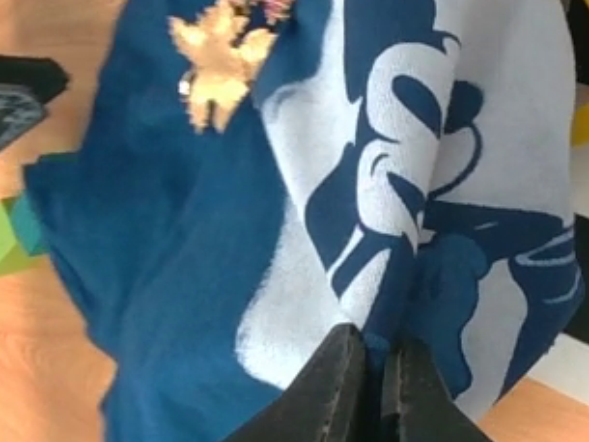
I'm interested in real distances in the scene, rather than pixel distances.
> The spot at pixel x=47, y=124 to the spot at pixel x=487, y=334, how far?
13.2 inches
> Find the depth of the spot at pixel x=174, y=165.
13.6 inches
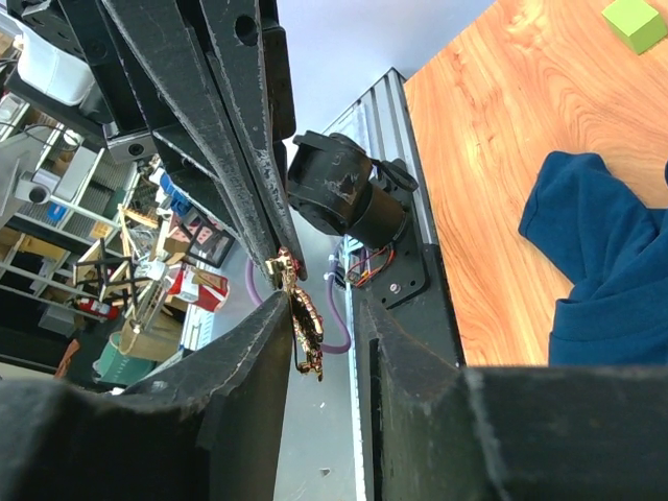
> The spot at pixel x=411, y=114 to the spot at pixel x=530, y=261, how far?
12.2 inches
> Find the depth of the spot at pixel x=411, y=114.
23.8 inches
